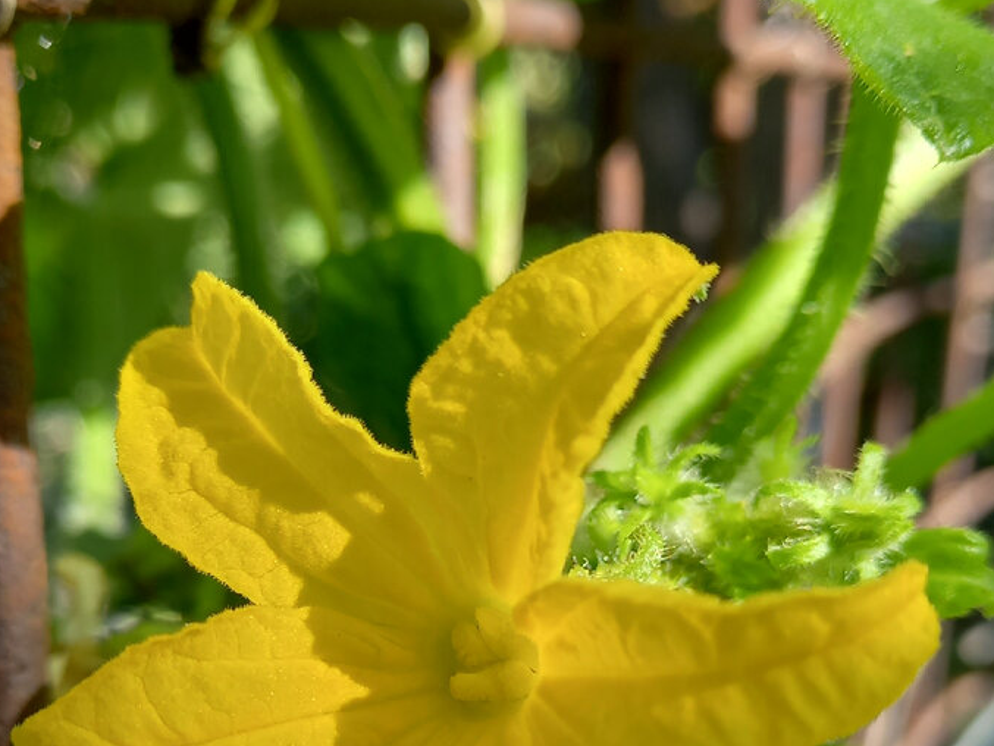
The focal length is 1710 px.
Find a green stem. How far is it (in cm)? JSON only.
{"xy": [799, 238], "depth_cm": 12.4}
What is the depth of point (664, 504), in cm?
8.7
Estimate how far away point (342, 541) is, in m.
0.083
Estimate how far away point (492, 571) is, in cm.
8.5
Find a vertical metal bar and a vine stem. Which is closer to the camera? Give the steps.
Vertical metal bar: at (447, 66), depth ≈ 13.5 cm
Vine stem: at (821, 281), depth ≈ 10.2 cm
Compare the depths: 10.2 < 13.5
Closer to the camera: vine stem
